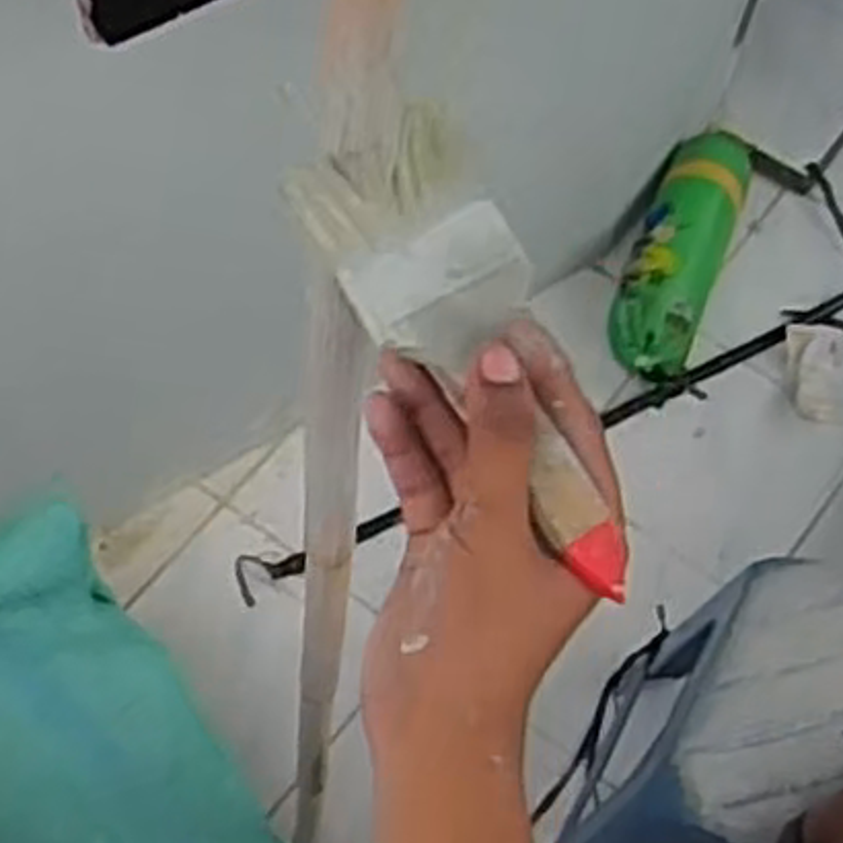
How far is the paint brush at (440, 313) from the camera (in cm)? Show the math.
Edges: (358, 147), (625, 595)
Actual size parallel to the image plane ≈ 16.9 cm
Size in the image = sqrt((625 - 358)^2 + (595 - 147)^2) = 522 px
Focal length ≈ 1410 px
Depth = focal length * actual size / size in the image = 1410 * 16.9 / 522 = 45.6 cm
